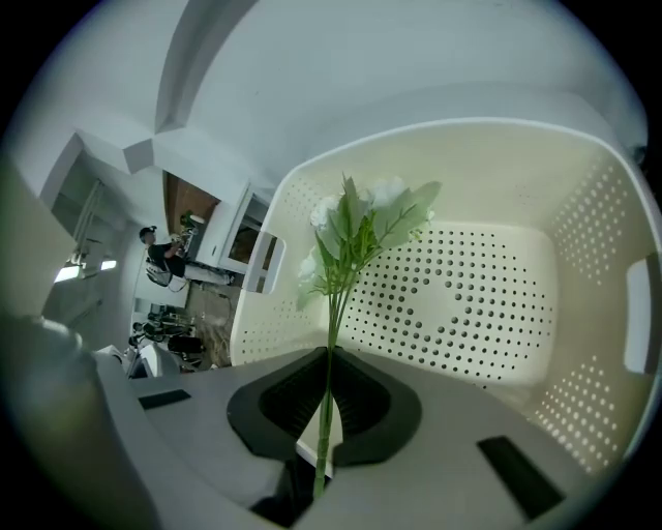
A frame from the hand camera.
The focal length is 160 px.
Of the point at column 208, row 285 and the blossoms near column 356, row 219, the one nearer the lens is the blossoms near column 356, row 219.
A straight line from the blossoms near column 356, row 219 to the point at column 208, row 285 would be three thousand five hundred ninety-nine millimetres long.
Looking through the camera, the point at column 345, row 131 is about four hundred thirty-eight millimetres away.
When the point at column 284, row 245 and the point at column 273, row 138 are compared by camera distance, the farther is the point at column 273, row 138.
In this image, the depth of the point at column 289, row 128 is roughly six hundred fifty-three millimetres.
The extra depth of the point at column 247, row 230 over the point at column 458, row 192 is two thousand twelve millimetres.
The vector from the point at column 273, row 138 to the point at column 289, row 128 has a length of one hundred twenty-eight millimetres.
